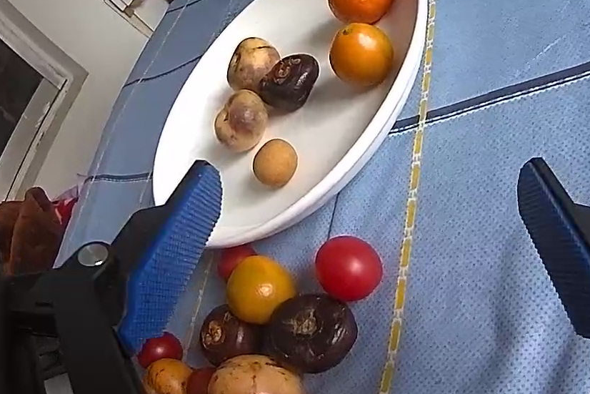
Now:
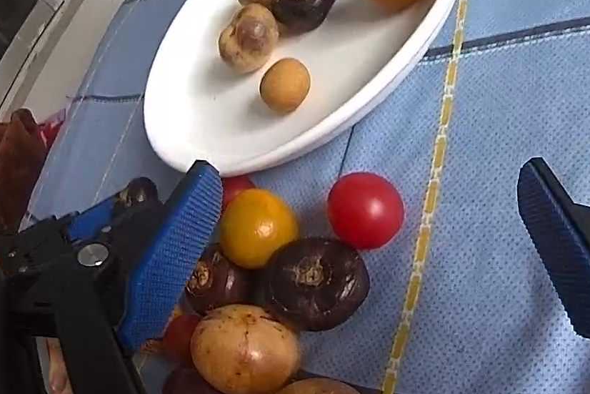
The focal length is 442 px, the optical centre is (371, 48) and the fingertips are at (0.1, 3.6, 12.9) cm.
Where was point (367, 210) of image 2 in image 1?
[350, 268]
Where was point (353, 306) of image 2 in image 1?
[344, 349]
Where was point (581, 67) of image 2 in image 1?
[531, 127]
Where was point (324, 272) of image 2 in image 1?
[317, 322]
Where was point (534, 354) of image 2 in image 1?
[499, 381]
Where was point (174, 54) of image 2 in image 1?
[176, 137]
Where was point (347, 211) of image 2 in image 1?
[333, 269]
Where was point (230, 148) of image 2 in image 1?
[231, 220]
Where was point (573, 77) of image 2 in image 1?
[523, 137]
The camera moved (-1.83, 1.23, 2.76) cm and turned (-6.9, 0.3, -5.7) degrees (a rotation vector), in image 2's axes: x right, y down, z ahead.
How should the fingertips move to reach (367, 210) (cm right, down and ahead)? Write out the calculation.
Match in image 1: (350, 268)
Lens distortion: too large to triangulate
Depth ~ 15.8 cm
Right of the camera ~ -0.2 cm
Down from the camera ~ 6.1 cm
Offset = (right, down, depth) - fingertips = (-0.2, 6.1, 15.8) - (0.1, 3.6, 12.9) = (-0.3, 2.5, 2.9) cm
Would closing now pinch that exact spot? no
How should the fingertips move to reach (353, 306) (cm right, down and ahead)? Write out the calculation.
Match in image 1: (344, 349)
Lens distortion: too large to triangulate
Depth ~ 14.6 cm
Right of the camera ~ -0.7 cm
Down from the camera ~ 9.7 cm
Offset = (right, down, depth) - fingertips = (-0.7, 9.7, 14.6) - (0.1, 3.6, 12.9) = (-0.8, 6.1, 1.7) cm
Would closing now pinch that exact spot? no
